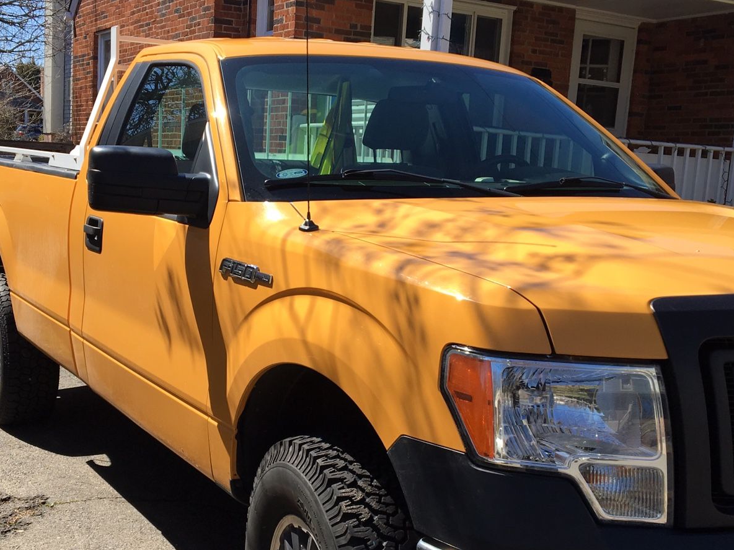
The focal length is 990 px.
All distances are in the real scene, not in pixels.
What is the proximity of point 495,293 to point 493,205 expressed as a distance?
41.6 inches

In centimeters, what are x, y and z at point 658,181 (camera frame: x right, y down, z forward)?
(116, -37, 405)

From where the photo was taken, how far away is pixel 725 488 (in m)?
2.09

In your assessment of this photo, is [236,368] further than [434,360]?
Yes

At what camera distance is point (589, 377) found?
2.06 meters

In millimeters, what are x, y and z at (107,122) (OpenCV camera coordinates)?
(-1176, -689, 4447)

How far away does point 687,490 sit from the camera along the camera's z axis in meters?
2.05

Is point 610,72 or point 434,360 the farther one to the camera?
point 610,72

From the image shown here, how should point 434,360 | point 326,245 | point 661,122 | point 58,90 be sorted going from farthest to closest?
point 58,90 > point 661,122 > point 326,245 > point 434,360

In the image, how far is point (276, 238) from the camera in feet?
9.33

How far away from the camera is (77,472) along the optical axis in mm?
5046

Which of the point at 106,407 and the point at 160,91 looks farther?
the point at 106,407

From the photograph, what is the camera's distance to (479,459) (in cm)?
207

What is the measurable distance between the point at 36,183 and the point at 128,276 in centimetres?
139

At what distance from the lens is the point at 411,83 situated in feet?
12.8

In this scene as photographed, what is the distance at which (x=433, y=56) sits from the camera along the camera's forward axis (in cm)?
429

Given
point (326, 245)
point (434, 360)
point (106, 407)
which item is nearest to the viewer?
point (434, 360)

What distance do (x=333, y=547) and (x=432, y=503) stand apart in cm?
36

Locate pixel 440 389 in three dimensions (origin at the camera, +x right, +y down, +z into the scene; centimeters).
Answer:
(16, 25, 215)

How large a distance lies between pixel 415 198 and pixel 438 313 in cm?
113

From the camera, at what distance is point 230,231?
3.11 m

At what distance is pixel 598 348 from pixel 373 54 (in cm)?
227

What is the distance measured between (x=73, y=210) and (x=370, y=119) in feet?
5.00
